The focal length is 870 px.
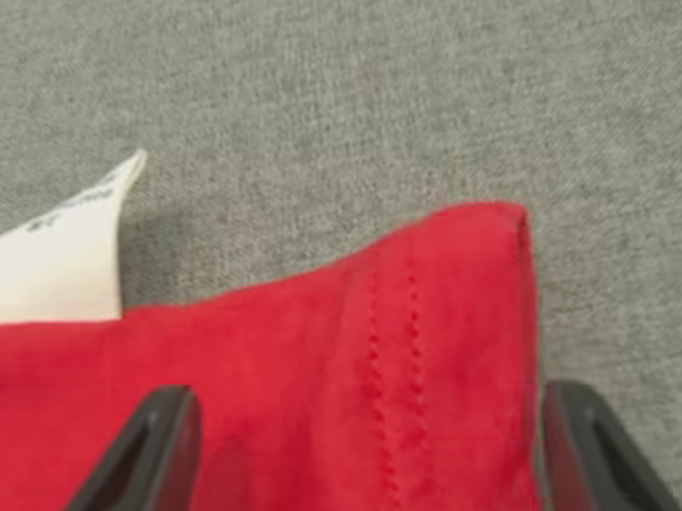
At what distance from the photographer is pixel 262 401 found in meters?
0.12

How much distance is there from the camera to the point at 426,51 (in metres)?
0.16

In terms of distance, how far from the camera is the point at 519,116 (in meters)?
0.14

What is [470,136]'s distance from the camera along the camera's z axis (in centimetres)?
14.5

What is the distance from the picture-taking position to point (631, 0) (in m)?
0.16

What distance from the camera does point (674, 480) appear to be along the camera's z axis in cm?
10.1

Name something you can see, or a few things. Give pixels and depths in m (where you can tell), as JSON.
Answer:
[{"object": "white label", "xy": [57, 253], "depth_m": 0.130}, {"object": "stitched red hem", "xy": [442, 450]}]

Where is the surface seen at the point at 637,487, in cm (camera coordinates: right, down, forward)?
(2.9, 2.3, 8.4)

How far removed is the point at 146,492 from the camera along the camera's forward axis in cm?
8.6

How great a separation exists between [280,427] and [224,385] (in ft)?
0.04

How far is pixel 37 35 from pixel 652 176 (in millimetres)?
137

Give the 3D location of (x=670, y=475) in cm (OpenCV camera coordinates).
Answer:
(3.9, 2.6, 10.2)

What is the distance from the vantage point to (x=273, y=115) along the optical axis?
0.16 m
